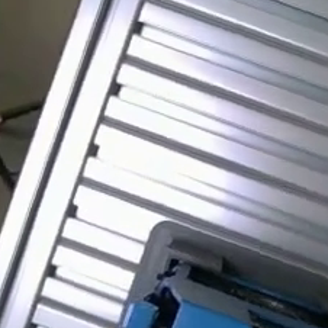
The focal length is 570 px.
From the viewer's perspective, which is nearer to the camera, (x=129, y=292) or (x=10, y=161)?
(x=129, y=292)

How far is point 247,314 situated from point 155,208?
152 millimetres

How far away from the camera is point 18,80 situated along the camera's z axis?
4.211 feet

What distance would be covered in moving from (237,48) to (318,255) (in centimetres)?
13.6

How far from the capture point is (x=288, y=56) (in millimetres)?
349

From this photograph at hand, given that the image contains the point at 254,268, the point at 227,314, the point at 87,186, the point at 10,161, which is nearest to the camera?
the point at 227,314

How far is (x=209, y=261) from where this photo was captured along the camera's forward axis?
310mm

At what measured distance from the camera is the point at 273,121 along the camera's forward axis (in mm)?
348

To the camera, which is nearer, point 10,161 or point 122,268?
point 122,268

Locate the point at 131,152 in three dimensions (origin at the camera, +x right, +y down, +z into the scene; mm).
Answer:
(-20, -6, 358)

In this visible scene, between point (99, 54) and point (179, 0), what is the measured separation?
0.194 feet

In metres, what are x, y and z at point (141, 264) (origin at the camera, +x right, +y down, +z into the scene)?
(-0.013, 0.062, 0.348)

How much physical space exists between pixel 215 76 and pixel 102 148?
0.275 ft

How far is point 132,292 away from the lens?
347mm

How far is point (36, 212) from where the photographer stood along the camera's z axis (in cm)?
36.8

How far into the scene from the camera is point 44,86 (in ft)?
4.178

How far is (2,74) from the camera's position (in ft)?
4.236

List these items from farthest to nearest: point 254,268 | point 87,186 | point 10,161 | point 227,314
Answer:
point 10,161, point 87,186, point 254,268, point 227,314

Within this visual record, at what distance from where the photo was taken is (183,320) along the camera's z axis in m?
0.188

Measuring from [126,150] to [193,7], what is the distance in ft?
0.315

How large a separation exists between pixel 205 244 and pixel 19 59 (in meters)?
1.038

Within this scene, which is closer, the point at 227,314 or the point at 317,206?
the point at 227,314

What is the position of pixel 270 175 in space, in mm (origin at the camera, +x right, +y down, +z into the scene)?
(65, 7, 346)
